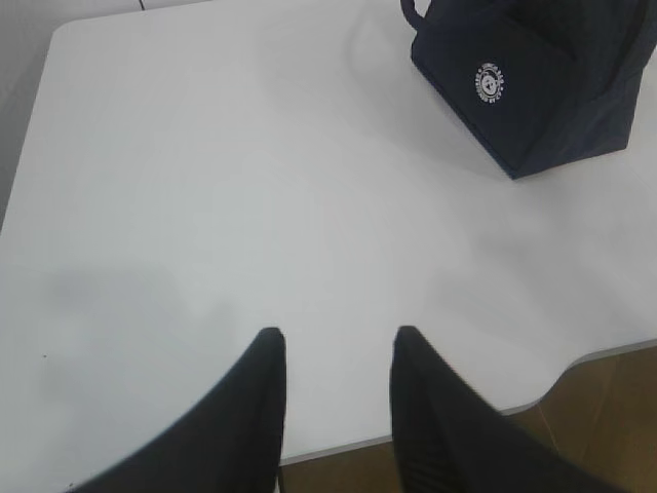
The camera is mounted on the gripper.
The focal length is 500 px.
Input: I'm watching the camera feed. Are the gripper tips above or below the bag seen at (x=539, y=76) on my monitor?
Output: below
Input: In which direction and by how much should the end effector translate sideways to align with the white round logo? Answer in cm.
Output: right 13.3
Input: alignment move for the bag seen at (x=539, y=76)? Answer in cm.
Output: right 15.6 / up 4.3
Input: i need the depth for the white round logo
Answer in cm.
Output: 43.5
